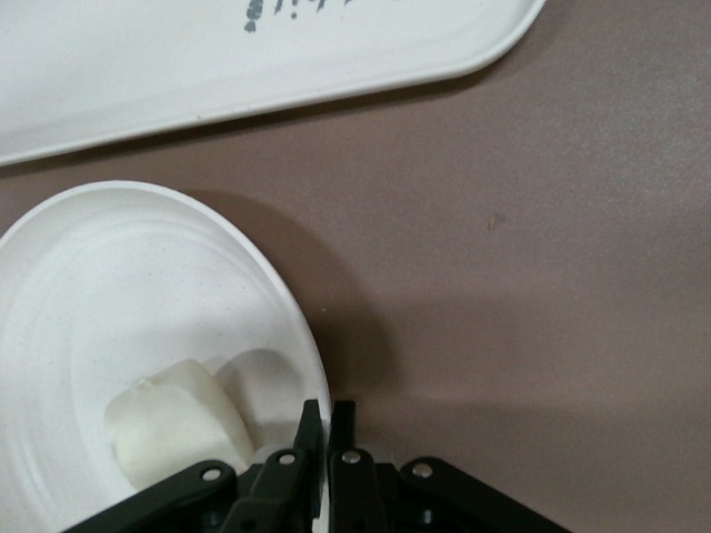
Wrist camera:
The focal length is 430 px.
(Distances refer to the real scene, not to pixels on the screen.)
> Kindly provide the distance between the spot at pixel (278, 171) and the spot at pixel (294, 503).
Straight line: 117 mm.
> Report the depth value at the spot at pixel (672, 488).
About 136 mm.
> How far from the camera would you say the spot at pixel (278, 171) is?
The spot at pixel (278, 171) sits about 168 mm away.
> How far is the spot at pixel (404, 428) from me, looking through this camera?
The camera is 159 mm from the spot at pixel (404, 428).
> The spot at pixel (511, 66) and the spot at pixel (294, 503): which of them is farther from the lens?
The spot at pixel (511, 66) is further.
